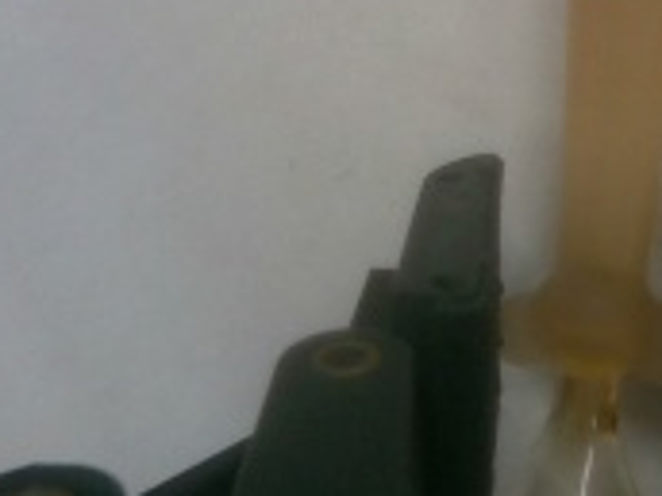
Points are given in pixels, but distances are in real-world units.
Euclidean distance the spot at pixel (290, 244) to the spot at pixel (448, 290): 5.6cm
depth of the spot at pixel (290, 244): 12.5cm
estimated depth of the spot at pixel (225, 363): 12.7cm
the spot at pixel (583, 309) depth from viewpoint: 8.7cm
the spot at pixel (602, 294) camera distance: 8.2cm
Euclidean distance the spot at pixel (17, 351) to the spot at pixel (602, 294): 9.2cm
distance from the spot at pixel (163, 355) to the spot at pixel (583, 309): 6.6cm
